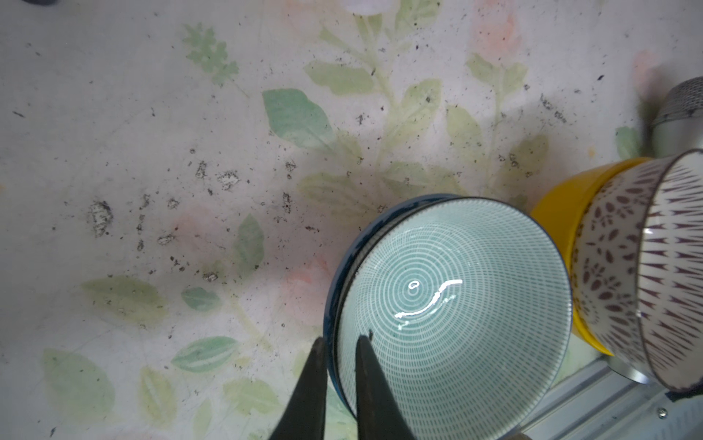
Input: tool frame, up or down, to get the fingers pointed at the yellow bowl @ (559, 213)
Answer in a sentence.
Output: For pointing at the yellow bowl @ (559, 213), the required vertical shift in gripper coordinates is up.
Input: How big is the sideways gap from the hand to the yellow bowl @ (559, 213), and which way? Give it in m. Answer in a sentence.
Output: The off-center distance of the yellow bowl @ (559, 213) from the gripper centerline is 0.131 metres right.
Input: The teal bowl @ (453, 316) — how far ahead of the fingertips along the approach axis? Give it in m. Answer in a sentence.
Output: For the fingertips to be even with the teal bowl @ (453, 316), the arm must advance 0.045 metres.
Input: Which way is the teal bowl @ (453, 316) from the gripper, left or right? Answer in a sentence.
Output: The teal bowl @ (453, 316) is positioned to the gripper's right.
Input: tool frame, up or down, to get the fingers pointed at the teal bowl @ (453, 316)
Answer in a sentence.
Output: For pointing at the teal bowl @ (453, 316), the required vertical shift in the end effector's frame is down.
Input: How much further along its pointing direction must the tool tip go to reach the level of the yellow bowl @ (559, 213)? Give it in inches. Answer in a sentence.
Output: The forward distance from the fingertips along the tool axis to the yellow bowl @ (559, 213) is 2.7 inches.
